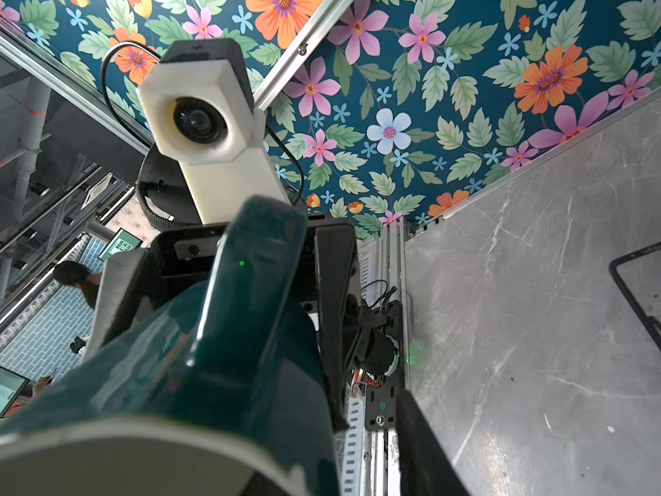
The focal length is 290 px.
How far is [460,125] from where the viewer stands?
0.523 meters

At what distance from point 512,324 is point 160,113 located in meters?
0.424

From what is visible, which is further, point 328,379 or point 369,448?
point 369,448

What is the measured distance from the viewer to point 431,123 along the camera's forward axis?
530 millimetres

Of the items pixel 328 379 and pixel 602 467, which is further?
pixel 602 467

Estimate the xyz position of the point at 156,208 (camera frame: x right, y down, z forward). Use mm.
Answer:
(-136, -30, 239)

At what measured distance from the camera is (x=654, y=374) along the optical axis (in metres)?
0.248

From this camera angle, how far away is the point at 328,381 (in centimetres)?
10.2

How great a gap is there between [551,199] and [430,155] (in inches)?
9.13

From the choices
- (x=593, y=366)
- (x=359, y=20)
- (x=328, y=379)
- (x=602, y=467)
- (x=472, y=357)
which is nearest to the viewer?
(x=328, y=379)

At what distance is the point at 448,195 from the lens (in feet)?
2.058

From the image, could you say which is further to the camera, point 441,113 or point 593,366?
point 441,113

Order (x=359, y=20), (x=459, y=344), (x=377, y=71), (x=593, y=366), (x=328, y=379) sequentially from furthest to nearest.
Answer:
(x=377, y=71)
(x=359, y=20)
(x=459, y=344)
(x=593, y=366)
(x=328, y=379)

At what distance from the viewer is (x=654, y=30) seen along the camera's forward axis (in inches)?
14.78

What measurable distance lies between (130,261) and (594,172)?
1.782 feet

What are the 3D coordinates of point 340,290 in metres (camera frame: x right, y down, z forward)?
(0.005, 0.017, 0.126)

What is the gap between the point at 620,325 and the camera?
11.16 inches

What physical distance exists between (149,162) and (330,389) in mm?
201

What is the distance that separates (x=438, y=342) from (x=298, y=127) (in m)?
0.455

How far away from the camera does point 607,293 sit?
305 millimetres

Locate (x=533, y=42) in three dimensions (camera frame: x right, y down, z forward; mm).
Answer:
(316, -300, 416)

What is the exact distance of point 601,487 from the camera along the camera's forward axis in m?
0.242

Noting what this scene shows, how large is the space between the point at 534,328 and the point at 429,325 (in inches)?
6.10
